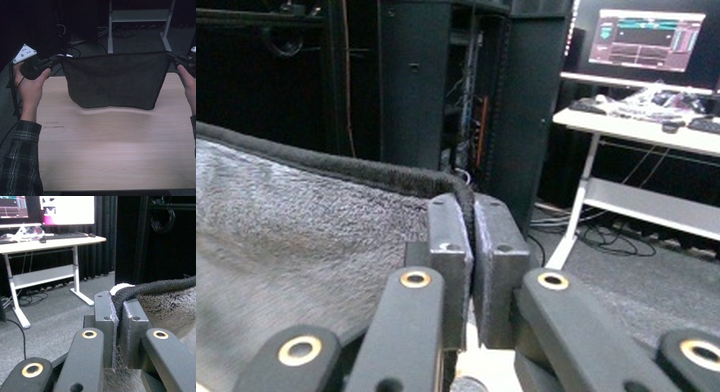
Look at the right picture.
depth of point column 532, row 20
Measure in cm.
Approximately 149.1 cm

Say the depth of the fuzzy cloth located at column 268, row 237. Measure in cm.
Approximately 17.4 cm

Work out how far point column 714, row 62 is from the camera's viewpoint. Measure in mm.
Approximately 1473 mm

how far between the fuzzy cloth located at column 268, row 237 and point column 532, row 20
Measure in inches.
Approximately 61.7 in

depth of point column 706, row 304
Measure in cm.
Approximately 168.1 cm

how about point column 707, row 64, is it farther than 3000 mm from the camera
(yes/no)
No

